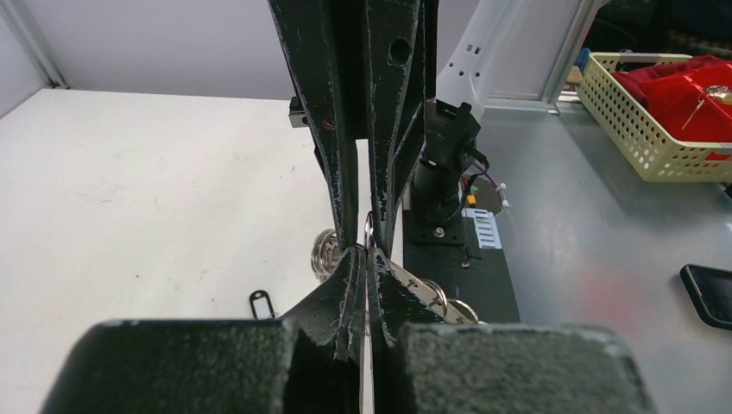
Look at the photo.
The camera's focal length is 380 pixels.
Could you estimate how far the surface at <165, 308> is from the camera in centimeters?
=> Around 38.0 cm.
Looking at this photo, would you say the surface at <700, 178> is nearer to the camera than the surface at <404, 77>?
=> No.
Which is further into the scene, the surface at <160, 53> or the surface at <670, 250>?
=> The surface at <160, 53>, I'd say.
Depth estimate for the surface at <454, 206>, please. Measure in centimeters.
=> Its depth is about 49.6 cm.
